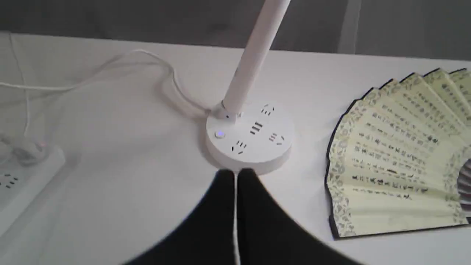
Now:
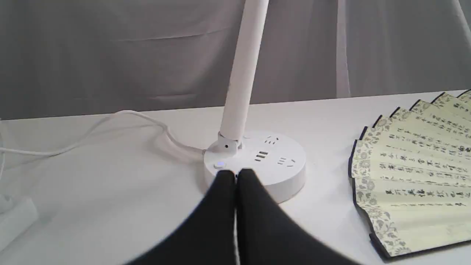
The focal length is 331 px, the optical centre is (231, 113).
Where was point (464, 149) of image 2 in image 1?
[431, 139]
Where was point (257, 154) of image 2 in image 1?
[253, 125]
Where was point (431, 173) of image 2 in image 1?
[395, 163]
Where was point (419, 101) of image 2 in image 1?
[413, 74]
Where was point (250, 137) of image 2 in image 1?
[249, 103]
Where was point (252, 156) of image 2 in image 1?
[248, 128]
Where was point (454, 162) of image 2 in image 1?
[418, 153]
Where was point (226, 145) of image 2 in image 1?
[227, 116]
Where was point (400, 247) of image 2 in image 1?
[348, 230]
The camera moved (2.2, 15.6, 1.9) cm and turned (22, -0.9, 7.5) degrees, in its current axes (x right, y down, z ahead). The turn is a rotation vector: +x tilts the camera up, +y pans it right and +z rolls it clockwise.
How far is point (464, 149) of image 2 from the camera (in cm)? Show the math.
Same point in image 1: (431, 139)
Lens distortion: small
With the camera's turn undone = (431, 139) rotated by (-22, 0.9, -7.5) degrees = (469, 247)
Shift in y = 247 - 149 = 98 px
Pixels from centre = 247 - 113 = 134 px
Depth = (focal length × move down - pixels from centre × move ahead) / shift = (331 × 15.6 - 134 × 1.9) / 98 = (5163.6 - 254.6) / 98 = 4909 / 98 = 50.1 cm
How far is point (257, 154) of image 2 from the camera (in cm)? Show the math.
Same point in image 1: (253, 125)
Lens distortion: small
With the camera's turn undone = (253, 125) rotated by (-22, 0.9, -7.5) degrees = (271, 257)
Shift in y = 257 - 154 = 103 px
Pixels from centre = 257 - 113 = 144 px
Depth = (focal length × move down - pixels from centre × move ahead) / shift = (331 × 15.6 - 144 × 1.9) / 103 = (5163.6 - 273.6) / 103 = 4890 / 103 = 47.5 cm
